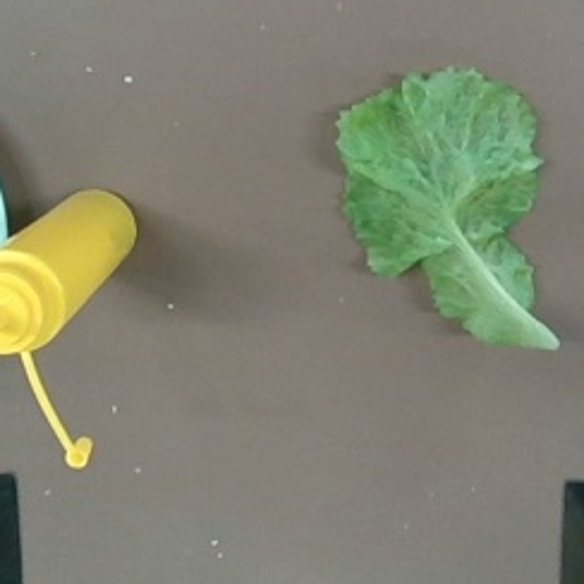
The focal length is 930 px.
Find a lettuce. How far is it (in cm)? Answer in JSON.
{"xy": [436, 149], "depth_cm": 51.6}
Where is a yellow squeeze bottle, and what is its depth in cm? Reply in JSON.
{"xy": [22, 290], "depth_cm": 39.2}
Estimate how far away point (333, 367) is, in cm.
55.6
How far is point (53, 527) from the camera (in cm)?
58.0
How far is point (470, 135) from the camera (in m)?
0.517
